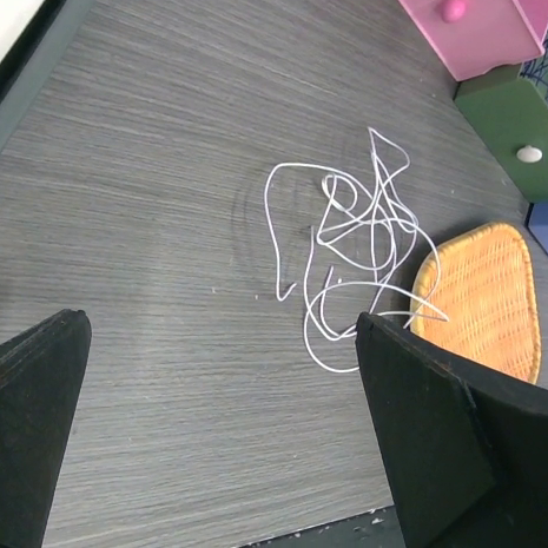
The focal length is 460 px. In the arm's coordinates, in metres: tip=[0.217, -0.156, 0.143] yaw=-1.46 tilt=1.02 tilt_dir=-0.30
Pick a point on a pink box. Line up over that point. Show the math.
Pink box: at (483, 26)
Where the gripper would land: (95, 304)
Error right in the picture: about 0.300 m
Error up in the picture: about 0.222 m
Picture right, in the arm's axes = (cos(yaw), sin(yaw)) = (cos(-1.46), sin(-1.46)) = (0.111, -0.994)
Picture up, in the arm's axes = (-sin(yaw), cos(yaw)) = (0.994, 0.111)
Move = error right * picture right + error up * picture up = 0.300 * (0.111, -0.994) + 0.222 * (0.994, 0.111) = (0.254, -0.274) m
Goal = tip + move = (0.217, -0.156) + (0.254, -0.274) = (0.471, -0.430) m
Length of the move = sqrt(0.254^2 + (-0.274)^2) = 0.374 m
Lined up already (within 0.02 m)? 0.374 >= 0.02, so no
